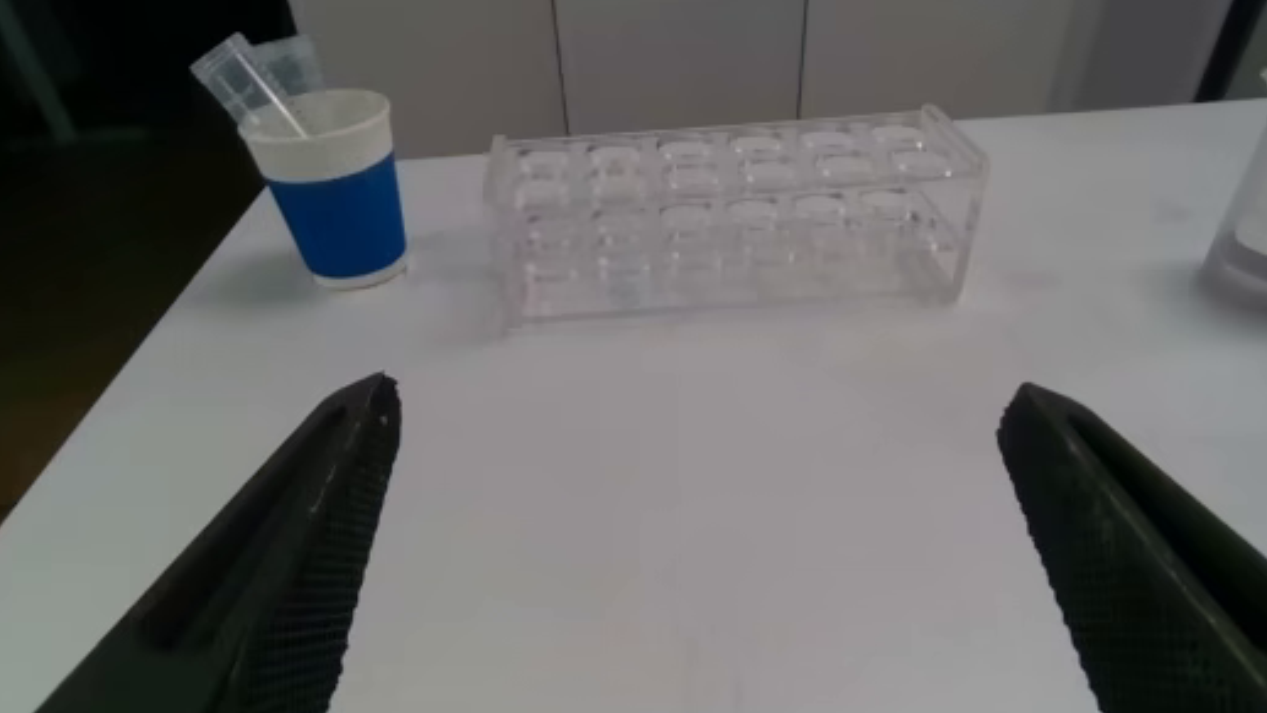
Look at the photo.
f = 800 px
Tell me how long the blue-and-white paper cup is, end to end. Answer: 0.106 metres.
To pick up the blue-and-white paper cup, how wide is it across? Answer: 0.062 metres.
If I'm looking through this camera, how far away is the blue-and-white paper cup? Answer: 0.405 metres.
